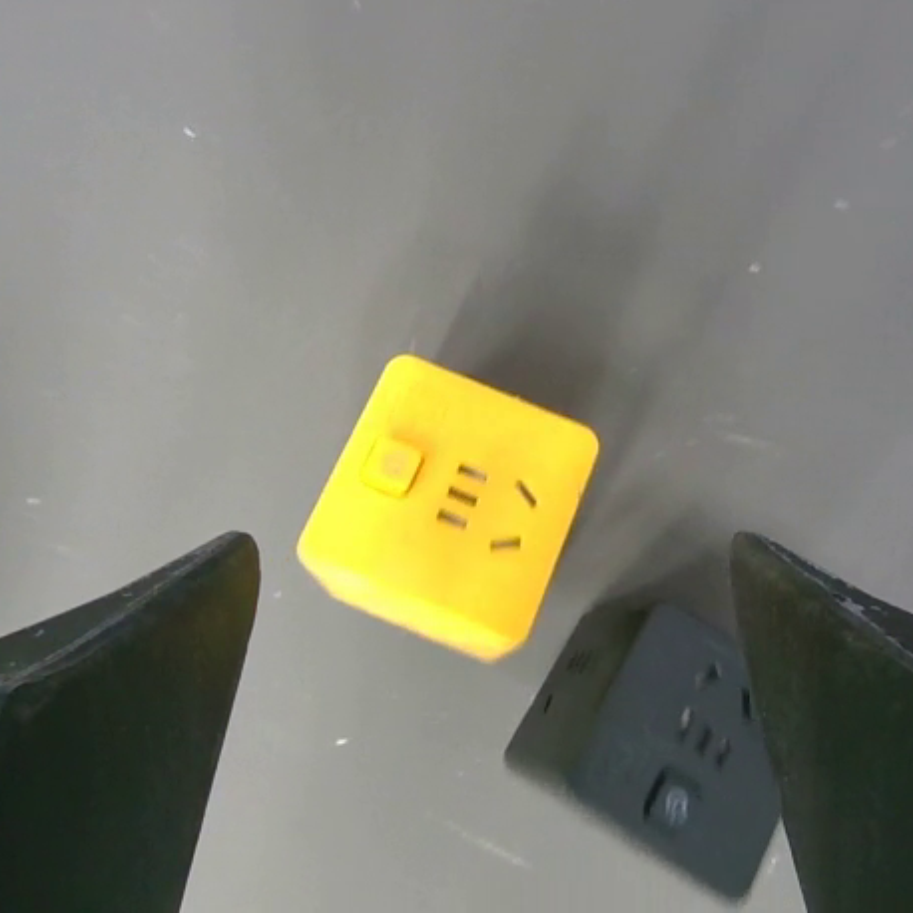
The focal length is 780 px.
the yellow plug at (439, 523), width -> around 5.8 cm
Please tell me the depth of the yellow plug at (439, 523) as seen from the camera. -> around 18.8 cm
